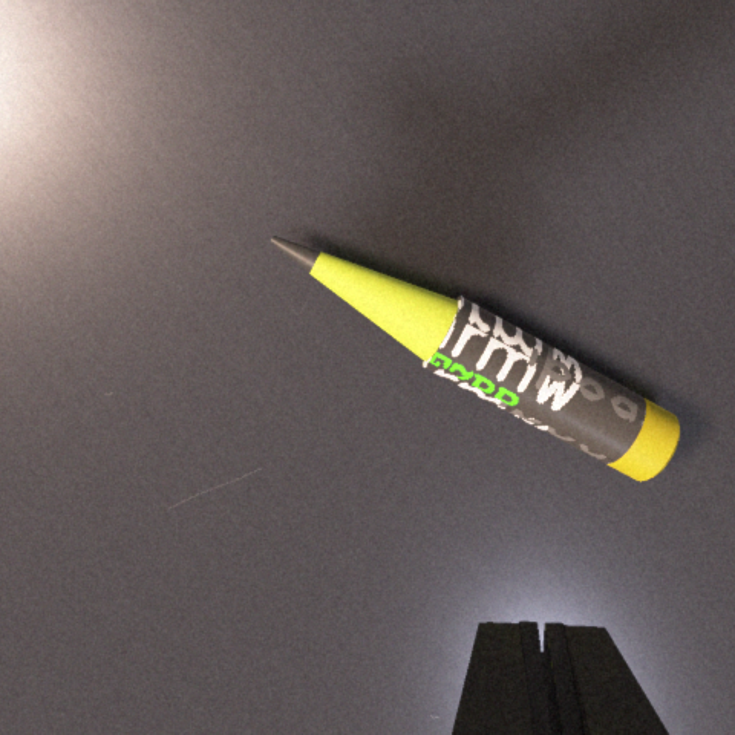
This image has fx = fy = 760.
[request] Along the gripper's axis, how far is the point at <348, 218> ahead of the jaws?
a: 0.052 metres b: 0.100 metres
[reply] b
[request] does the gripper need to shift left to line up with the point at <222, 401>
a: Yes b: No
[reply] a
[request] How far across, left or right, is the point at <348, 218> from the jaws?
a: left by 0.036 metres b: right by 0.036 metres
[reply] a
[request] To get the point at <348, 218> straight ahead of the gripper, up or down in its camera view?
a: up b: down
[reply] a
